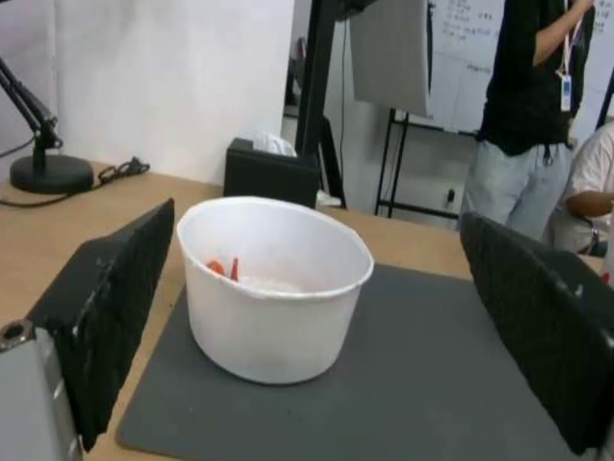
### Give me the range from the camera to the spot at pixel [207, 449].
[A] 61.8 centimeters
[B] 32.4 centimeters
B

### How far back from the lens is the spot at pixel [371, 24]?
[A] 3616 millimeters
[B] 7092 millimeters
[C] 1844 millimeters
C

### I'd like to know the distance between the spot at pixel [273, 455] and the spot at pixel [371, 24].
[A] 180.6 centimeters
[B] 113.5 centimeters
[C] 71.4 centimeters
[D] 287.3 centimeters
A

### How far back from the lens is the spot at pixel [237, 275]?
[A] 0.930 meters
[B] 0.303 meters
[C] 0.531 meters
C

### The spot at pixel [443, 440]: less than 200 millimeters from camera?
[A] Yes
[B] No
B

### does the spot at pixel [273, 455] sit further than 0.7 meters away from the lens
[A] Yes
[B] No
B

